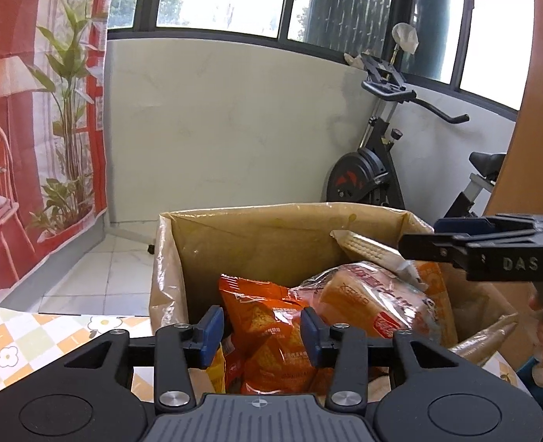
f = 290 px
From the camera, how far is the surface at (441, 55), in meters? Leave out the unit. 1.207
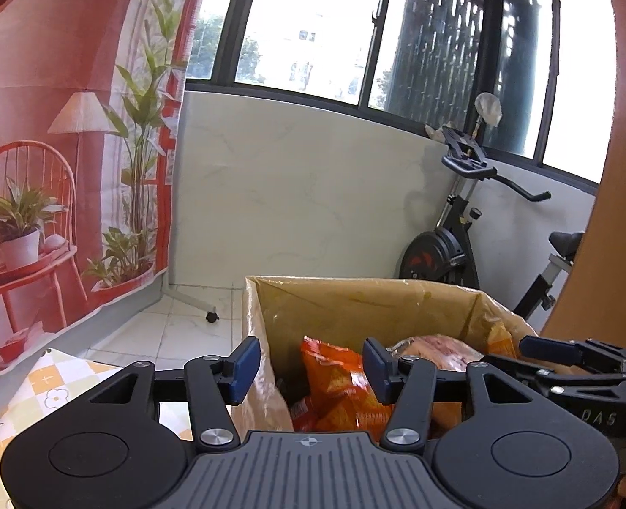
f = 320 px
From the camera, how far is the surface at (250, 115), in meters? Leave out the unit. 1.290
